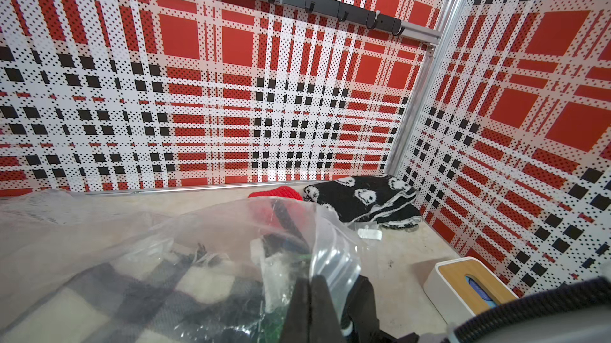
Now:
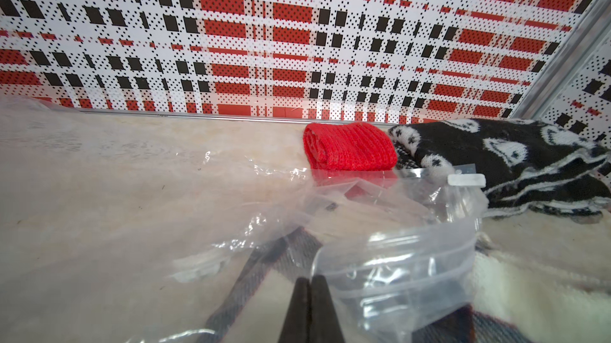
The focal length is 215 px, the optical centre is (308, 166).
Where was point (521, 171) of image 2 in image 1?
[371, 207]
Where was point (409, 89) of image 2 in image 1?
[319, 157]
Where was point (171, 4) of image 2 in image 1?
[151, 120]
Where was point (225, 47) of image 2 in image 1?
[189, 142]
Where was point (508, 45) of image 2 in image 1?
[370, 130]
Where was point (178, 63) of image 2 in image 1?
[151, 154]
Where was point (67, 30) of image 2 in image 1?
[64, 140]
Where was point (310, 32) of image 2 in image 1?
[249, 130]
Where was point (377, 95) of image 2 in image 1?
[299, 162]
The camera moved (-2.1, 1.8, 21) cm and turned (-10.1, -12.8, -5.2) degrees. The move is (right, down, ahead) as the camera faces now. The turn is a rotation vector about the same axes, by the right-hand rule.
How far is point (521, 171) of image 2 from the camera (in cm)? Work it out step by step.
Same point in image 1: (371, 207)
Lens distortion: small
With the camera's turn undone = (371, 207) rotated by (10.1, 12.8, 5.2) degrees = (423, 179)
Parallax in x = 423 - 521 = -98 px
Pixels from centre = 423 - 308 = 115 px
Depth = (focal length · move right - pixels from centre · move ahead) / parallax = (215 · (-2.1) - 115 · 21) / (-98) = (-451.5 - 2415) / (-98) = -2866.5 / (-98) = 29.2 cm
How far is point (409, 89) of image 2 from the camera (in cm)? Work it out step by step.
Same point in image 1: (319, 157)
Lens distortion: small
With the camera's turn undone = (319, 157) rotated by (10.1, 12.8, 5.2) degrees = (372, 121)
Parallax in x = 372 - 409 = -37 px
Pixels from centre = 372 - 308 = 64 px
Depth = (focal length · move right - pixels from centre · move ahead) / parallax = (215 · (-2.1) - 64 · 21) / (-37) = (-451.5 - 1344) / (-37) = -1795.5 / (-37) = 48.5 cm
